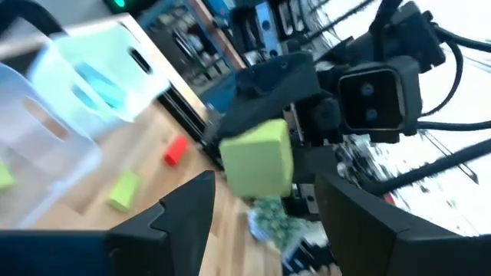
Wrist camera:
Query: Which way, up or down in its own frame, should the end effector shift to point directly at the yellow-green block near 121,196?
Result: down
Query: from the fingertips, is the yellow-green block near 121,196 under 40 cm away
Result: yep
